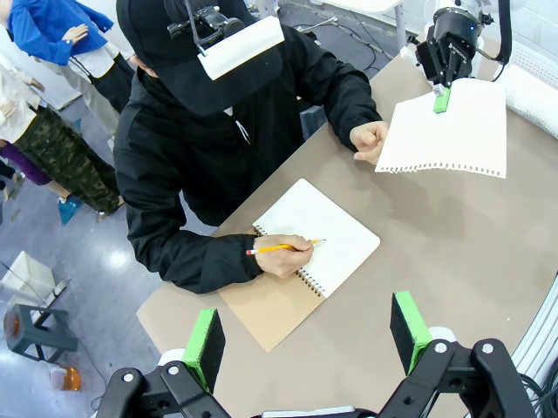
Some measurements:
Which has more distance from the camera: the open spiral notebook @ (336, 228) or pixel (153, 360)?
pixel (153, 360)
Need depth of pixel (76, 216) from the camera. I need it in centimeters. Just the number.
208.9
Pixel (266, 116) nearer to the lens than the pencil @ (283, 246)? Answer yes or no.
No.
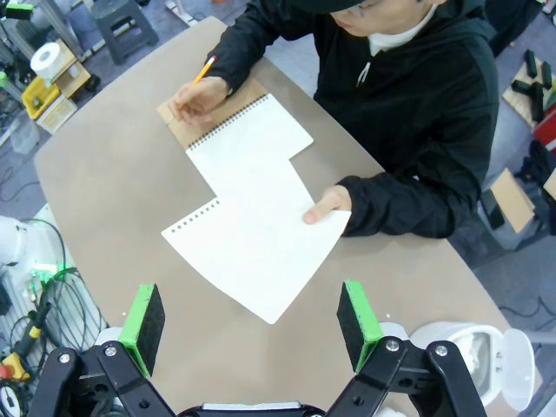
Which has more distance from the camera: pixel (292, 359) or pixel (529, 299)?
pixel (529, 299)
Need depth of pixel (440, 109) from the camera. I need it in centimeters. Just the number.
43.3
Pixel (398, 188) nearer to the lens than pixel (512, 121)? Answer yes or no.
Yes.
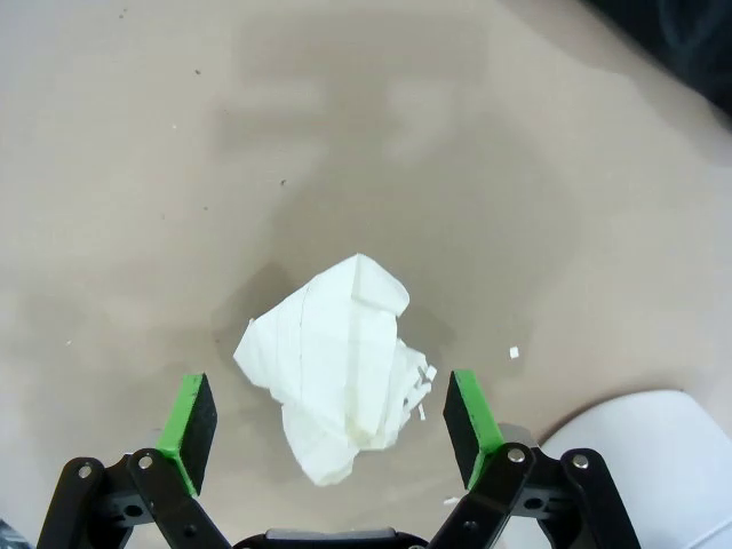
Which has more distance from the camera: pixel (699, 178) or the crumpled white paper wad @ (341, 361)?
pixel (699, 178)
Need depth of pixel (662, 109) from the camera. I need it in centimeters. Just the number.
12.1
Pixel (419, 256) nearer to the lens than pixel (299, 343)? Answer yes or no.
No.
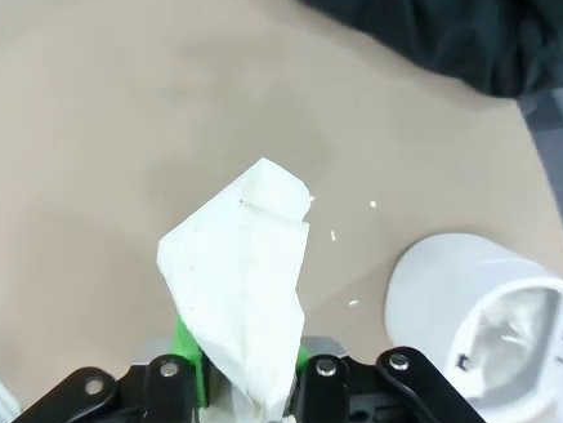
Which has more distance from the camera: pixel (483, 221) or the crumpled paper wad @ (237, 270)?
pixel (483, 221)
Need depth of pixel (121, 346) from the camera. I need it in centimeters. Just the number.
41.4
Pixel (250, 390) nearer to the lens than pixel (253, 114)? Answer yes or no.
Yes.
